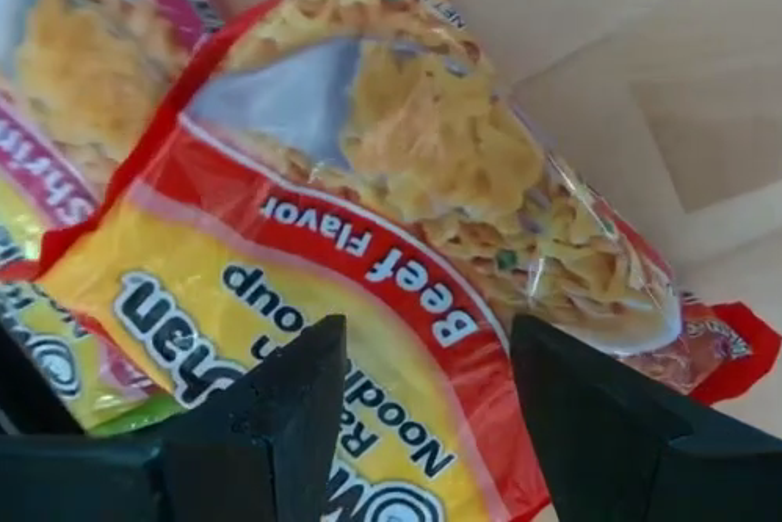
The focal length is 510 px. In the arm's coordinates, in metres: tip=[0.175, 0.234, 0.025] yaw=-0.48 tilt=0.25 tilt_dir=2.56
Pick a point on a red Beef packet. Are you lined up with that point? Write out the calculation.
Red Beef packet: pixel (392, 256)
Going straight down, the gripper lands at: (427, 333)
Offset right in the picture: about -0.008 m
Offset up in the picture: about 0.016 m
Picture right, in the arm's axes = (cos(yaw), sin(yaw)) = (cos(-0.48), sin(-0.48)) = (0.887, -0.462)
Picture up, in the arm's axes = (-sin(yaw), cos(yaw)) = (0.462, 0.887)
Move = offset right * picture right + offset up * picture up = -0.008 * (0.887, -0.462) + 0.016 * (0.462, 0.887) = (0.000, 0.018) m
Goal = tip + move = (0.175, 0.234) + (0.000, 0.018) = (0.175, 0.252) m
Length of the move = sqrt(0.000^2 + 0.018^2) = 0.018 m
Lined up (within 0.02 m)? 0.018 < 0.02, so yes
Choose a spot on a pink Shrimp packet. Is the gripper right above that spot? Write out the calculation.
Pink Shrimp packet: pixel (24, 115)
Going straight down, the gripper lands at: (427, 333)
Offset right in the picture: about -0.108 m
Offset up in the picture: about 0.044 m
Picture right, in the arm's axes = (cos(yaw), sin(yaw)) = (cos(-0.48), sin(-0.48)) = (0.887, -0.462)
Picture up, in the arm's axes = (-sin(yaw), cos(yaw)) = (0.462, 0.887)
Move = offset right * picture right + offset up * picture up = -0.108 * (0.887, -0.462) + 0.044 * (0.462, 0.887) = (-0.075, 0.089) m
Goal = tip + move = (0.175, 0.234) + (-0.075, 0.089) = (0.100, 0.323) m
Length of the move = sqrt((-0.075)^2 + 0.089^2) = 0.116 m
Lined up (within 0.02 m)? 0.116 >= 0.02, so no
